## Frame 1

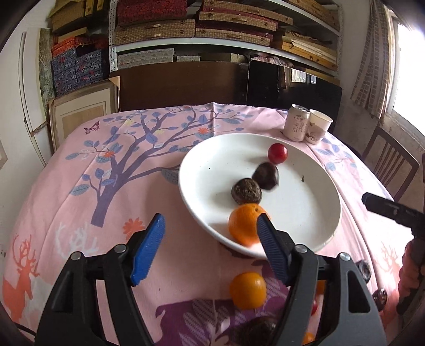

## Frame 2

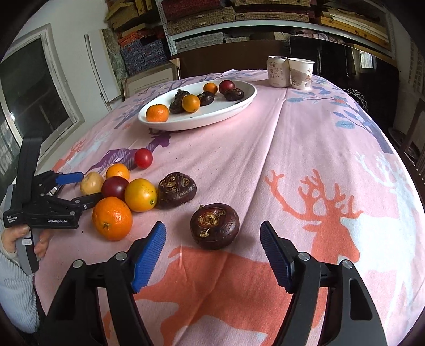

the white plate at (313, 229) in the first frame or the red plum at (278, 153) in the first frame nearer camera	the white plate
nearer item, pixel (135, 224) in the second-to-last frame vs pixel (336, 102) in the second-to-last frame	pixel (135, 224) in the second-to-last frame
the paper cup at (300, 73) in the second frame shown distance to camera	30.3 cm
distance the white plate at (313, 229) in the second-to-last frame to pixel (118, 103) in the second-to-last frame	113.7 cm
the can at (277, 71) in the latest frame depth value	33.8 cm
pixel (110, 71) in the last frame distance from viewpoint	108.2 cm
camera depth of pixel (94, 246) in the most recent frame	14.5 cm
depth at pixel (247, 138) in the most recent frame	22.7 cm
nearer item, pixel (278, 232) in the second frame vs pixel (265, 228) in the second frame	pixel (265, 228) in the second frame
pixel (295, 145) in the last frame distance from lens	19.3 cm
